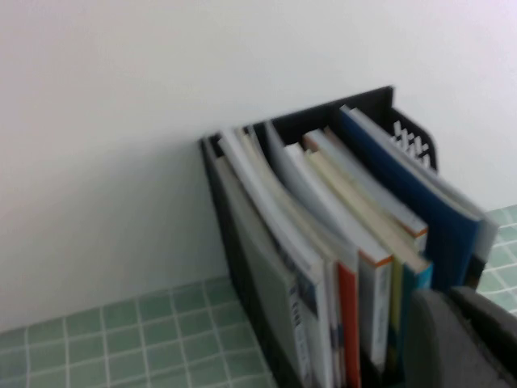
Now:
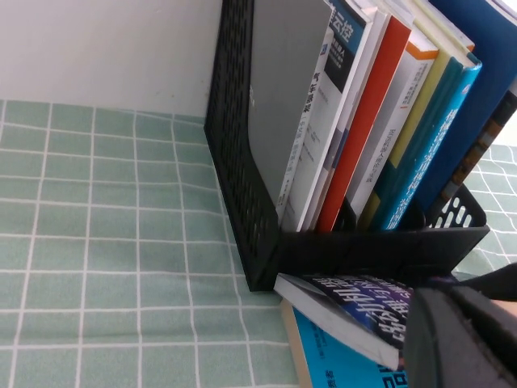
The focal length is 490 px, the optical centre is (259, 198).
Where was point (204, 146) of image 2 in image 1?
[236, 303]
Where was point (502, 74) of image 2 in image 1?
[461, 244]
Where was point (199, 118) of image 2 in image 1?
[225, 276]
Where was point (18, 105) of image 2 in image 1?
[75, 317]
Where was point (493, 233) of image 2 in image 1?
out of view
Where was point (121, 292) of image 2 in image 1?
out of view
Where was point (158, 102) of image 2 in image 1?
[188, 274]
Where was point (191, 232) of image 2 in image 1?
out of view
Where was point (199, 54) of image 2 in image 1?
[210, 232]
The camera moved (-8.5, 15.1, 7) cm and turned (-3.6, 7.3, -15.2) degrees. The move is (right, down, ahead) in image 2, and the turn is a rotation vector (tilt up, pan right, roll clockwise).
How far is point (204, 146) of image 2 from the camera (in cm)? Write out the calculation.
Same point in image 1: (236, 303)
Lens distortion: small
Corrected for the turn = (236, 303) rotated by (3.6, -7.3, 15.2) degrees = (151, 255)
Disparity in y = 255 - 146 = 109 px
Pixels from centre = 255 - 198 = 57 px
Depth = (focal length · move down - pixels from centre · move ahead) / disparity = (490 · 15.1 - 57 · 7) / 109 = (7399 - 399) / 109 = 7000 / 109 = 64.2 cm
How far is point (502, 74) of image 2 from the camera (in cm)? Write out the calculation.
Same point in image 1: (461, 244)
Lens distortion: small
Corrected for the turn = (461, 244) rotated by (3.6, -7.3, 15.2) degrees = (377, 253)
Disparity in y = 253 - 74 = 179 px
Pixels from centre = 253 - 198 = 55 px
Depth = (focal length · move down - pixels from centre · move ahead) / disparity = (490 · 15.1 - 55 · 7) / 179 = (7399 - 385) / 179 = 7014 / 179 = 39.2 cm
